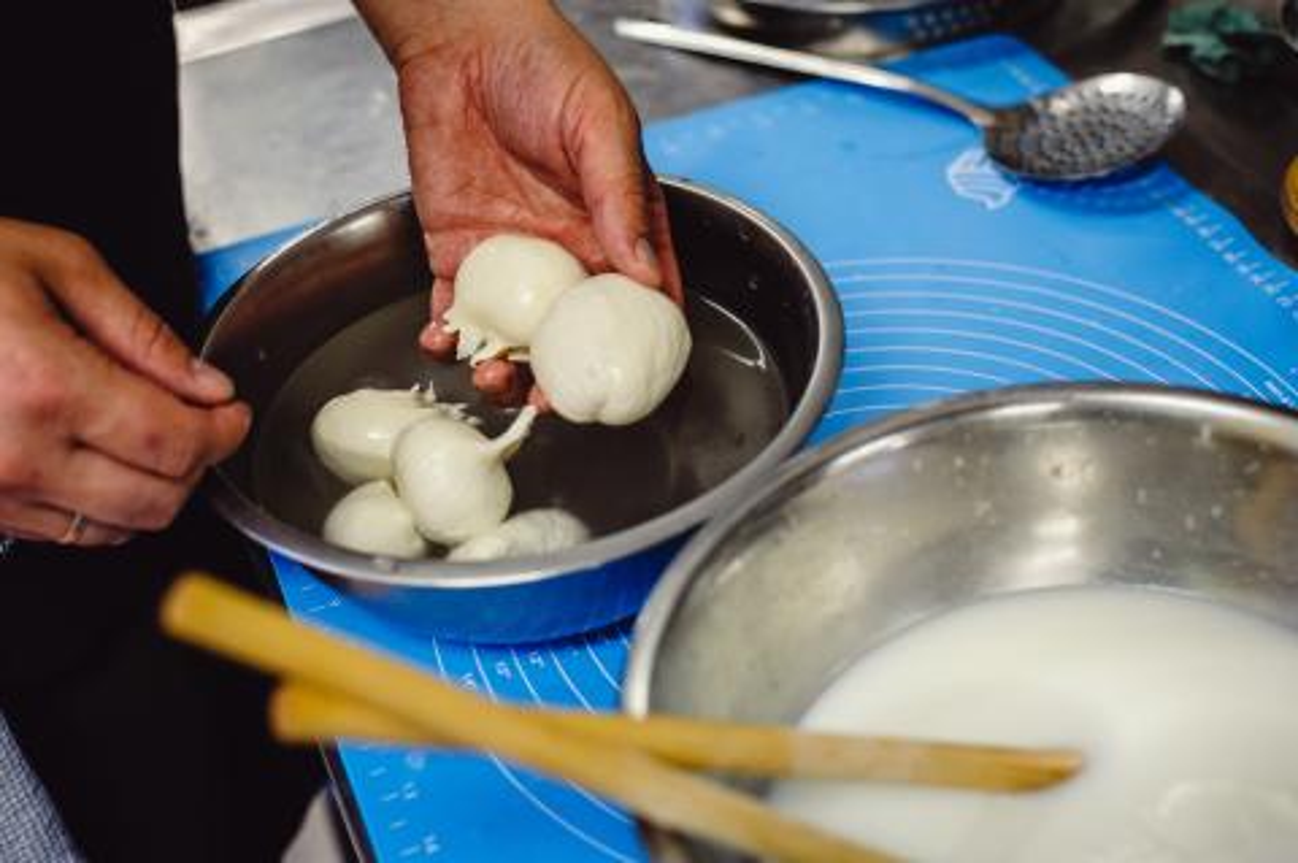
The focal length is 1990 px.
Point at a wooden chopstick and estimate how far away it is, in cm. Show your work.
Position in the image: (717, 745)
Edges: (271, 712), (1074, 769)
Apparent size = √((1074 − 271)² + (769 − 712)²) = 805 px
Real size ≈ 24.8 cm
Distance from the camera = focal length × real size / apparent size = 1990 × 24.8 / 805 = 61.3 cm
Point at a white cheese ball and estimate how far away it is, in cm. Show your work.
Position in the image: (609, 350)
Edges: (542, 388), (680, 312)
Apparent size = √((680 − 542)² + (388 − 312)²) = 158 px
Real size ≈ 6.4 cm
Distance from the camera = focal length × real size / apparent size = 1990 × 6.4 / 158 = 80.6 cm
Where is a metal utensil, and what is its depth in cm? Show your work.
Position in the image: (1010, 133)
Edges: (615, 25), (1166, 139)
Apparent size = √((1166 − 615)² + (139 − 25)²) = 563 px
Real size ≈ 28.5 cm
Distance from the camera = focal length × real size / apparent size = 1990 × 28.5 / 563 = 100.7 cm
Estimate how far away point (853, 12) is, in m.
1.08
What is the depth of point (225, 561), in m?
1.04
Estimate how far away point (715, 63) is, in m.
1.13
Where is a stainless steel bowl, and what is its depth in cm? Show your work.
Position in the image: (382, 350)
Edges: (252, 431), (831, 388)
Apparent size = √((831 − 252)² + (431 − 388)²) = 581 px
Real size ≈ 24.9 cm
Distance from the camera = focal length × real size / apparent size = 1990 × 24.9 / 581 = 85.3 cm
